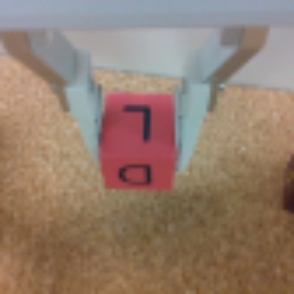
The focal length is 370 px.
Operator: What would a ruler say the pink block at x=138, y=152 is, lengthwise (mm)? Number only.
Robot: 48
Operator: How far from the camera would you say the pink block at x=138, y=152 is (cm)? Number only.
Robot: 17.3
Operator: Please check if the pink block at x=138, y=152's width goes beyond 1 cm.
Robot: yes
